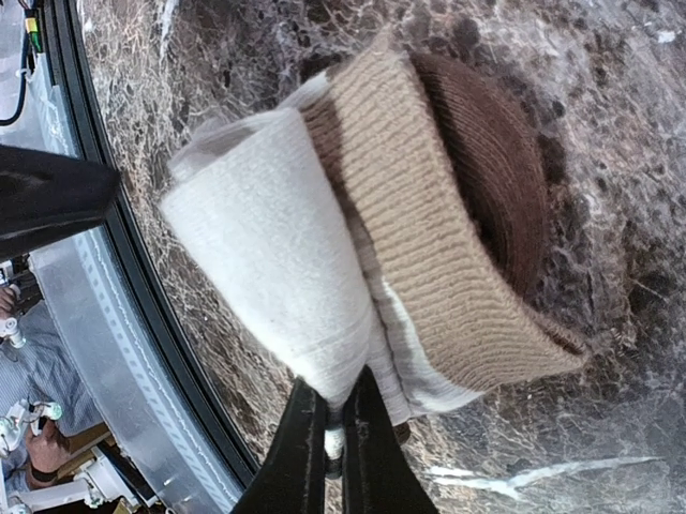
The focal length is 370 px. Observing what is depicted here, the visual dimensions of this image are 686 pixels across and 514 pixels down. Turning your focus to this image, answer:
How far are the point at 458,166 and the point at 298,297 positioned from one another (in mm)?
36

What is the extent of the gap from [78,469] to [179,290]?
0.960m

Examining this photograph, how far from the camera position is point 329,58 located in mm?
78

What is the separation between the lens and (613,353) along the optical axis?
6.1cm

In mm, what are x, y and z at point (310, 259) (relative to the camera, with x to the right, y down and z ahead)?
(-4, 0, 63)

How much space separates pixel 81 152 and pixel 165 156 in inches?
4.38

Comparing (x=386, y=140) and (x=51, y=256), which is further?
(x=51, y=256)

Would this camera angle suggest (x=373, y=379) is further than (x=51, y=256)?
No

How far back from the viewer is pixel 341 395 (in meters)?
0.067

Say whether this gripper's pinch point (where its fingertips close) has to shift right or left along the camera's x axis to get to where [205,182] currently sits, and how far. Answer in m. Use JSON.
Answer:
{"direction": "left", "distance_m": 0.022}

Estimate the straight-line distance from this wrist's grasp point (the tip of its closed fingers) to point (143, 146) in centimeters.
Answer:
12.7

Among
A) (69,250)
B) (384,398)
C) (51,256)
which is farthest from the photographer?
(51,256)

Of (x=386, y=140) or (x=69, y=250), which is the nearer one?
(x=386, y=140)

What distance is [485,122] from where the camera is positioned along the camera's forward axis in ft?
0.183

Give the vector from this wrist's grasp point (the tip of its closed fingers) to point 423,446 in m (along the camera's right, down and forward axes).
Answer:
(0.027, 0.029, 0.021)

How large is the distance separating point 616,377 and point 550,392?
17mm

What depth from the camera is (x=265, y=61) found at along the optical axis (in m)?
0.088

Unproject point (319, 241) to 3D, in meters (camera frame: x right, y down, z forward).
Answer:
(-0.002, -0.003, 0.063)

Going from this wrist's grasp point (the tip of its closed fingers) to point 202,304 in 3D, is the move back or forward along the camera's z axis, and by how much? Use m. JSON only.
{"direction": "forward", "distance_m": 0.068}

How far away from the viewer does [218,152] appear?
0.059 m

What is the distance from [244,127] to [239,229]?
0.018 meters

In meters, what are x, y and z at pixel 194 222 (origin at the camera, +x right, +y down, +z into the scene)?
(-0.024, -0.006, 0.061)

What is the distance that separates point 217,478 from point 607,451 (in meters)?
0.243

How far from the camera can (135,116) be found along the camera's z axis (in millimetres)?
135

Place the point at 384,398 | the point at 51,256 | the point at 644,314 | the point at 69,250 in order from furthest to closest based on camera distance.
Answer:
the point at 51,256 → the point at 69,250 → the point at 384,398 → the point at 644,314

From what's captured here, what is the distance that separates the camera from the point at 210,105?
0.349ft

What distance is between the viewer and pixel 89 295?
0.255 metres
